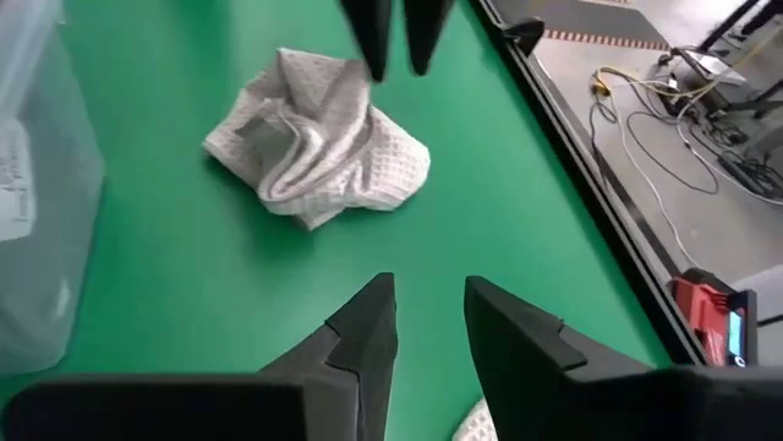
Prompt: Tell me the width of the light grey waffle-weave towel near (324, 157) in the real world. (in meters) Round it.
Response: Probably around 0.14 meters.

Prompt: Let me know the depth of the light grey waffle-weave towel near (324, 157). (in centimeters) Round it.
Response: The light grey waffle-weave towel near (324, 157) sits about 26 centimeters away.

